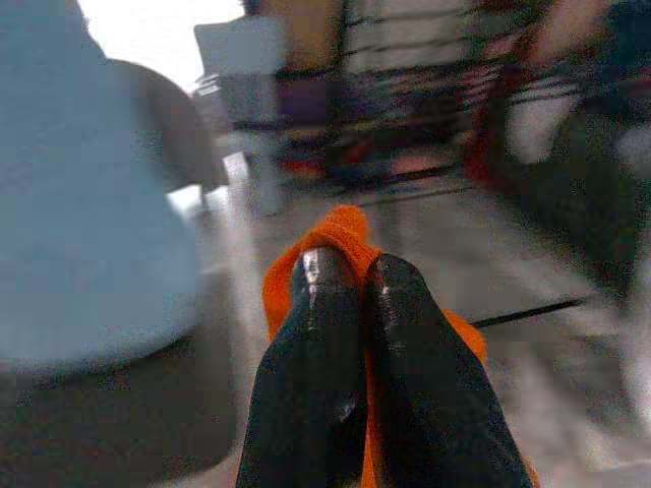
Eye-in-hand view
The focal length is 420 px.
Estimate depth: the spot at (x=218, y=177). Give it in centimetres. 57.1 cm.
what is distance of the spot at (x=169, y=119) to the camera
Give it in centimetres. That's 55.2 cm.
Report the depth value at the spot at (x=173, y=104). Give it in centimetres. About 55.1 cm.
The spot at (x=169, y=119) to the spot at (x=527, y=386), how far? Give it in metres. Roughly 0.888 m in a straight line.
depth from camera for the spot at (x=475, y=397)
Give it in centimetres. The camera is 5.8 cm from the spot at (x=475, y=397).
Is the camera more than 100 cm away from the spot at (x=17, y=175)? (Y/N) N
